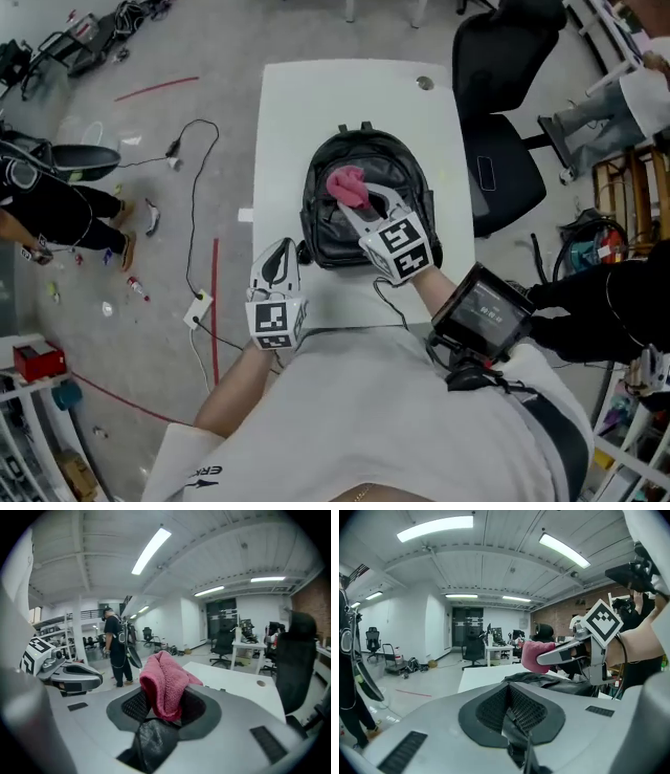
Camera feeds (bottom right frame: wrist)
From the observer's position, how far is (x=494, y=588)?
318.6cm

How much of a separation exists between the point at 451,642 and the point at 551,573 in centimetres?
545.4

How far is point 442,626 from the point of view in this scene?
3452 mm

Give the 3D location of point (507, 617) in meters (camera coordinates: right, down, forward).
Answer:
(0.144, -1.407, 4.831)

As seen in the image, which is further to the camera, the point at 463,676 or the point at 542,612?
the point at 542,612

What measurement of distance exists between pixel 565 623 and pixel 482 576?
3535mm

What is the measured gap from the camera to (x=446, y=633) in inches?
152.98

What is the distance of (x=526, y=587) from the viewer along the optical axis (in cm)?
307.0

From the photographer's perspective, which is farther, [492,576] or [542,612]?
[542,612]

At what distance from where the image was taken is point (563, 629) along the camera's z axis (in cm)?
317.7

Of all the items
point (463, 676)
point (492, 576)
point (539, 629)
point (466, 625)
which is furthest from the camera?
point (466, 625)

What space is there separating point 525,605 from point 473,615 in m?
2.915

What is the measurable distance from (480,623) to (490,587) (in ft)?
6.833

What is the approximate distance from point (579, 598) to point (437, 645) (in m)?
5.676

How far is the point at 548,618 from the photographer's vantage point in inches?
156.95

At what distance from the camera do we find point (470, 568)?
6.413ft

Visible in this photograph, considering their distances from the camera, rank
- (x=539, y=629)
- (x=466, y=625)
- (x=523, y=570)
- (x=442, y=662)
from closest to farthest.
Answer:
(x=539, y=629)
(x=523, y=570)
(x=442, y=662)
(x=466, y=625)

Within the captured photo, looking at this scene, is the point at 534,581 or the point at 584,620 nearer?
the point at 584,620

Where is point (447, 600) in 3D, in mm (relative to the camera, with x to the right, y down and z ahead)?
(-2866, -2073, 3722)

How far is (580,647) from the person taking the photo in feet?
0.430

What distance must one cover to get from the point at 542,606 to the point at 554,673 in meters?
4.521

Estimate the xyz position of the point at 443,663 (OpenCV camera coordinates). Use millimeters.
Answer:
(-2179, 781, 2712)

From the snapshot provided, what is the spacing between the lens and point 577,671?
0.524ft
